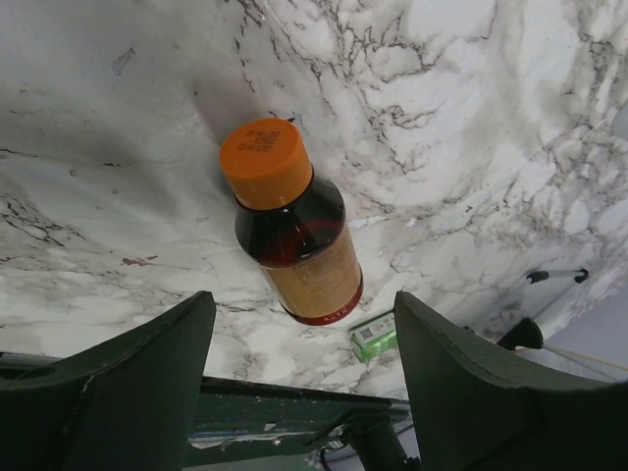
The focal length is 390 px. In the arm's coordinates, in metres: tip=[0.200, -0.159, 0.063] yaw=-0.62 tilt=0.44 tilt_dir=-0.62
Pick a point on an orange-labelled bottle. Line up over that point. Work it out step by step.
Orange-labelled bottle: pixel (290, 226)
Going straight down, the gripper lands at: (294, 279)
Gap right in the picture ≈ 0.002 m
Gap up in the picture ≈ 0.025 m
Picture right, in the arm's axes = (cos(yaw), sin(yaw)) = (cos(-0.62), sin(-0.62)) = (0.814, -0.581)
Picture up, in the arm's axes = (-sin(yaw), cos(yaw)) = (0.581, 0.814)
Move = gap right * picture right + gap up * picture up = 0.002 * (0.814, -0.581) + 0.025 * (0.581, 0.814) = (0.016, 0.019) m
New position = tip + move = (0.200, -0.159) + (0.016, 0.019) = (0.216, -0.140) m
Distance to move = sqrt(0.016^2 + 0.019^2) = 0.025 m
Lined up before the move (within 0.02 m)? 0.025 >= 0.02, so no
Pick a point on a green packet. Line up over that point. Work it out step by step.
Green packet: pixel (374, 336)
Going straight down, the gripper lands at: (294, 279)
Gap right in the picture ≈ 0.070 m
Gap up in the picture ≈ -0.156 m
Picture right, in the arm's axes = (cos(yaw), sin(yaw)) = (cos(-0.62), sin(-0.62)) = (0.814, -0.581)
Picture up, in the arm's axes = (-sin(yaw), cos(yaw)) = (0.581, 0.814)
Move = gap right * picture right + gap up * picture up = 0.070 * (0.814, -0.581) + (-0.156) * (0.581, 0.814) = (-0.034, -0.168) m
New position = tip + move = (0.200, -0.159) + (-0.034, -0.168) = (0.166, -0.327) m
Distance to move = sqrt((-0.034)^2 + (-0.168)^2) = 0.171 m
Lined up before the move (within 0.02 m)? 0.171 >= 0.02, so no
